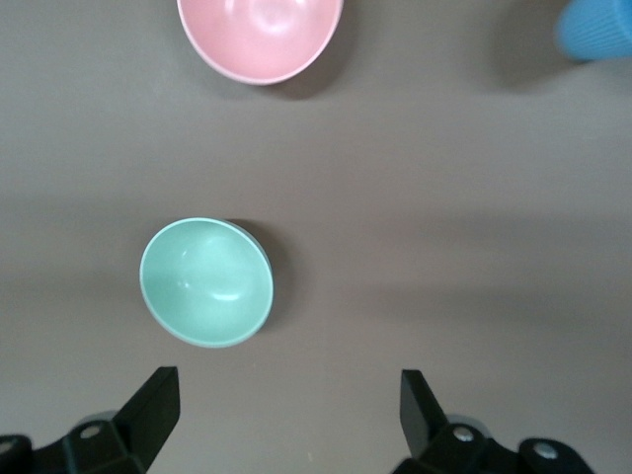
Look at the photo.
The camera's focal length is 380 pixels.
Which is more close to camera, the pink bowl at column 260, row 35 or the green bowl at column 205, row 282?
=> The pink bowl is closer.
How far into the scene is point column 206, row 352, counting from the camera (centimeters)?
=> Estimated at 46.2cm.
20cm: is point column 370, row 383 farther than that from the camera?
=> yes
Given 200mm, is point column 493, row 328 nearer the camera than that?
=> no
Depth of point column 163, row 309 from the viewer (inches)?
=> About 15.7in.
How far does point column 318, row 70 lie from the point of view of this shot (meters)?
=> It's 0.365m away.
